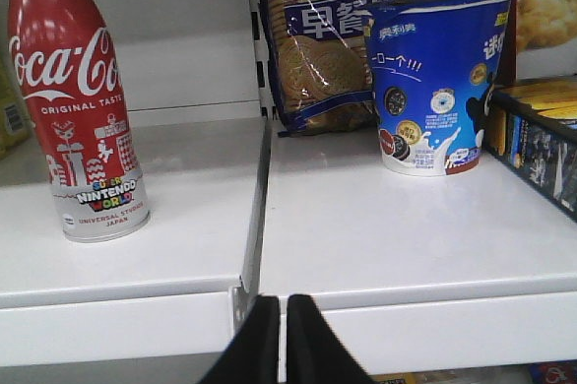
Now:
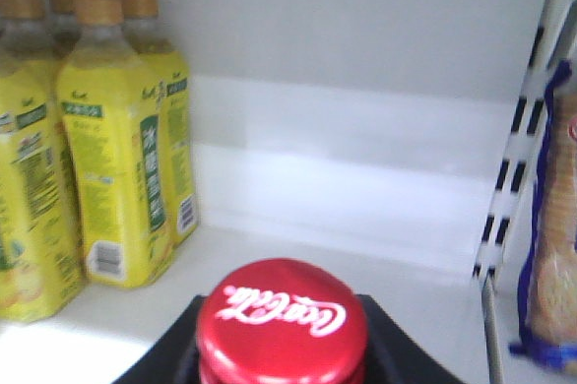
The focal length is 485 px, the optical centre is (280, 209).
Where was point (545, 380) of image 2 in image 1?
[299, 140]
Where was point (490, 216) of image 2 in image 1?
[258, 62]
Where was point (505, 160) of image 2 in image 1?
[253, 12]
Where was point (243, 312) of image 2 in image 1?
moved
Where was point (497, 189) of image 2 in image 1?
[256, 38]
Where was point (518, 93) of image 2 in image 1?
out of view
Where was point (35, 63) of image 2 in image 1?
out of view
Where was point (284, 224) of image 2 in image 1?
hidden
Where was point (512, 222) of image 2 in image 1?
hidden
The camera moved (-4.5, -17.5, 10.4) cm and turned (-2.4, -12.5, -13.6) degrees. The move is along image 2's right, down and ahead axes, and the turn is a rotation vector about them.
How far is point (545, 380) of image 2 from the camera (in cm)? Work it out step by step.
Match in image 1: (299, 140)
Lens distortion: small
With the camera's turn undone = (299, 140) rotated by (2.4, 12.5, 13.6) degrees = (426, 136)
Parallax in y = 136 - 380 = -244 px
Pixels from centre = 136 - 209 = -73 px
Depth = (focal length * move down - pixels from centre * move ahead) / parallax = (485 * (-17.5) - (-73) * 10.4) / (-244) = (-8487.5 - (-759.2)) / (-244) = -7728.3 / (-244) = 31.7 cm
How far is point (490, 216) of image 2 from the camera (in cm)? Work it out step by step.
Match in image 1: (258, 62)
Lens distortion: small
With the camera's turn undone = (258, 62) rotated by (2.4, 12.5, 13.6) degrees = (403, 48)
Parallax in y = 48 - 216 = -168 px
Pixels from centre = 48 - 209 = -161 px
Depth = (focal length * move down - pixels from centre * move ahead) / parallax = (485 * (-17.5) - (-161) * 10.4) / (-168) = (-8487.5 - (-1674.4)) / (-168) = -6813.1 / (-168) = 40.6 cm
